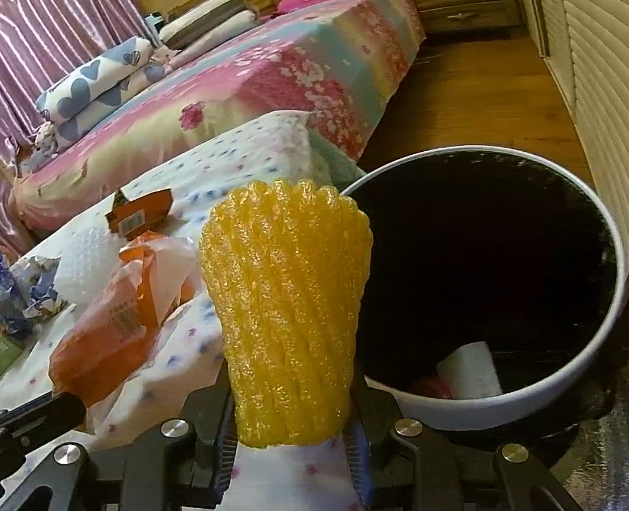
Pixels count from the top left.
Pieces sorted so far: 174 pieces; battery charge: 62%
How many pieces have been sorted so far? 174 pieces.
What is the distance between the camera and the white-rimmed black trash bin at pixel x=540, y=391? roughly 119 mm
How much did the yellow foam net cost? Can't tell from the photo.
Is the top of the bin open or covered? Open.
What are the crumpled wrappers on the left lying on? They are lying on a white cloth with small colored spots.
